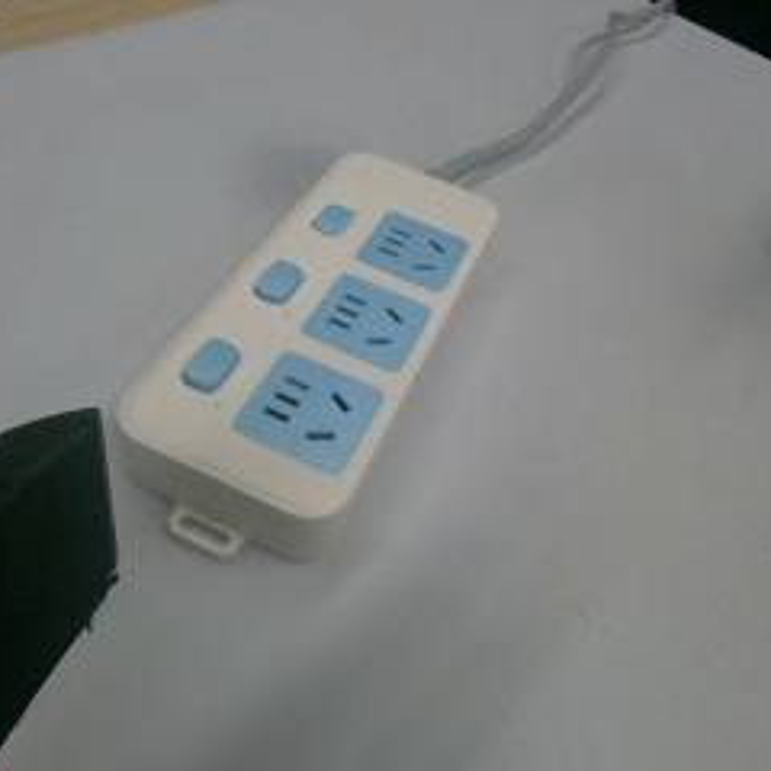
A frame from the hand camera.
Measured across, the power strip at pixel x=258, y=409 comes to 7 centimetres.
